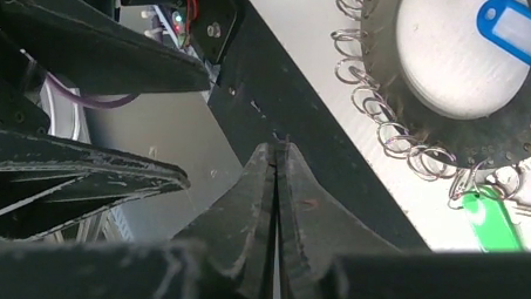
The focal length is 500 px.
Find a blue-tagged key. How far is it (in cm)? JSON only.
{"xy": [503, 13], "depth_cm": 24.2}
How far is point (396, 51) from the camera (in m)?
0.30
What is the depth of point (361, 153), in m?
0.34
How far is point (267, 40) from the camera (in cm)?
40.1
